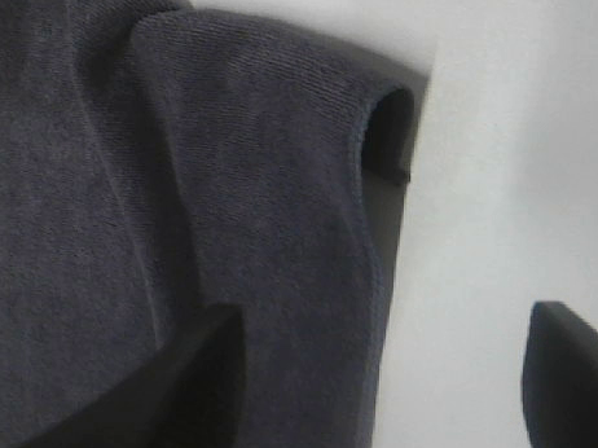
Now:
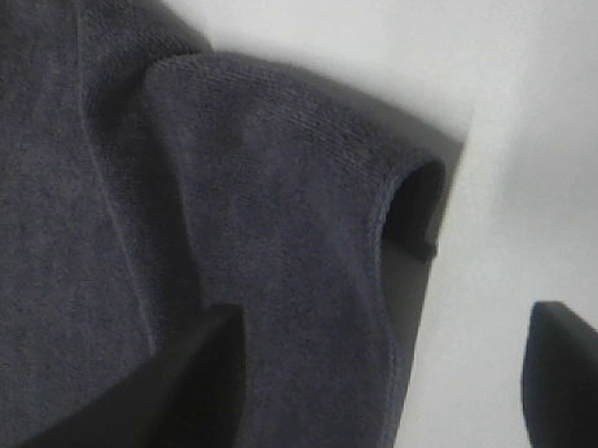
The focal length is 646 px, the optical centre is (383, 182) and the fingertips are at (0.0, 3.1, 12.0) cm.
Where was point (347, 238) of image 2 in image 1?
[329, 164]
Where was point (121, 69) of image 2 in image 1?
[108, 26]
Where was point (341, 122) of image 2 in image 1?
[318, 58]
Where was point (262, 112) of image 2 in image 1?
[244, 57]
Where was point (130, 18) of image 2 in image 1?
out of view
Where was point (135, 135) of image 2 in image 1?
[123, 90]
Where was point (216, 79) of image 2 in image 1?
[200, 31]
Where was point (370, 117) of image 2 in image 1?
[343, 54]
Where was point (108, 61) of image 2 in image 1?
[96, 19]
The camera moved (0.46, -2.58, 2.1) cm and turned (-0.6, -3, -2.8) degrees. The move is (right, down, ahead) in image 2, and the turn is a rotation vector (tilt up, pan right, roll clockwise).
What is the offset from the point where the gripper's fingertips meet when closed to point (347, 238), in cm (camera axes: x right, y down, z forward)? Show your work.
In image 1: (329, 164)
Lens distortion: small
Corrected for the turn = (329, 164) rotated by (0.6, 3, 2.8) degrees = (364, 156)
Parallax in y = 156 − 238 = -82 px
Pixels from centre = 156 − 182 = -26 px
Depth = (focal length × move down − pixels from centre × move ahead) / parallax = (646 × (-2.58) − (-26) × 2.1) / (-82) = (-1666.68 − (-54.6)) / (-82) = -1612.08 / (-82) = 19.7 cm
Right of the camera = (x − centre x) × depth / focal length = (347 − 383) × 19.7 / 646 = -1.1 cm
Down from the camera = (y − centre y) × depth / focal length = (238 − 182) × 19.7 / 646 = 1.7 cm
From the fingertips = (right, down, depth) − fingertips = (-1.1, 1.7, 19.7) − (0.0, 3.1, 12.0) = (-1.1, -1.4, 7.7) cm
Is that point where the fingertips would close? no
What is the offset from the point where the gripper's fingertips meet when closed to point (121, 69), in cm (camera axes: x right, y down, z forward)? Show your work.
In image 1: (108, 26)
Lens distortion: small
Corrected for the turn = (108, 26) rotated by (0.6, 3, 2.8) degrees = (154, 10)
Parallax in y = 10 − 69 = -59 px
Pixels from centre = 10 − 182 = -172 px
Depth = (focal length × move down − pixels from centre × move ahead) / parallax = (646 × (-2.58) − (-172) × 2.1) / (-59) = (-1666.68 − (-361.2)) / (-59) = -1305.48 / (-59) = 22.1 cm
Right of the camera = (x − centre x) × depth / focal length = (121 − 383) × 22.1 / 646 = -9.0 cm
Down from the camera = (y − centre y) × depth / focal length = (69 − 182) × 22.1 / 646 = -3.9 cm
From the fingertips = (right, down, depth) − fingertips = (-9.0, -3.9, 22.1) − (0.0, 3.1, 12.0) = (-9.0, -7.0, 10.1) cm
Is that point where the fingertips would close? no
